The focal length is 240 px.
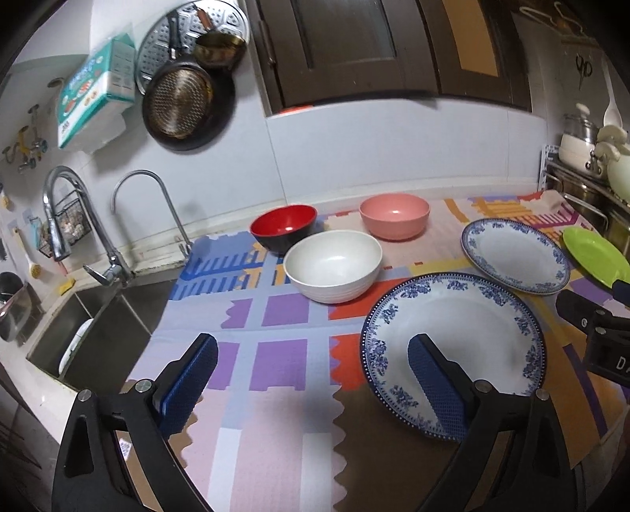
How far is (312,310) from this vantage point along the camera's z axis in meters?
0.295

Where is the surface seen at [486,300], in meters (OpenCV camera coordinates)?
(0.207, 0.039, 0.232)

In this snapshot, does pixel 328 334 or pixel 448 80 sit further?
pixel 448 80

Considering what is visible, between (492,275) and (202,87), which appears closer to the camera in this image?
(492,275)

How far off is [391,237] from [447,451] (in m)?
0.309

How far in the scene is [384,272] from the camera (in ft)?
1.069

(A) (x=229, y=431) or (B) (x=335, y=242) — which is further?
(B) (x=335, y=242)

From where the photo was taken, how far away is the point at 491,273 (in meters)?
0.257

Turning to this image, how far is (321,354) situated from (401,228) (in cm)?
21.9

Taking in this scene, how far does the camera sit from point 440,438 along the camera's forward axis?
136 mm

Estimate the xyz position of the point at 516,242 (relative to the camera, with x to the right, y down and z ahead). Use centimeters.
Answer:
(35.5, -4.5, 30.7)

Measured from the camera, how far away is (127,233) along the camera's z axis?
534 millimetres

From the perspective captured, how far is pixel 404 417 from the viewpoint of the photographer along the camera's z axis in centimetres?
15.4

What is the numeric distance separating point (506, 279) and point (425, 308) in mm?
132

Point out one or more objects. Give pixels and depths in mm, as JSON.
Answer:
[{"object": "white bowl", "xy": [333, 270], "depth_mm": 341}]

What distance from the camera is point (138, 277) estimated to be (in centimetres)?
51.9

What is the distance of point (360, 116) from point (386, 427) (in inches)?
18.95

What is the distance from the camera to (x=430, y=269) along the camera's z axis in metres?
0.310
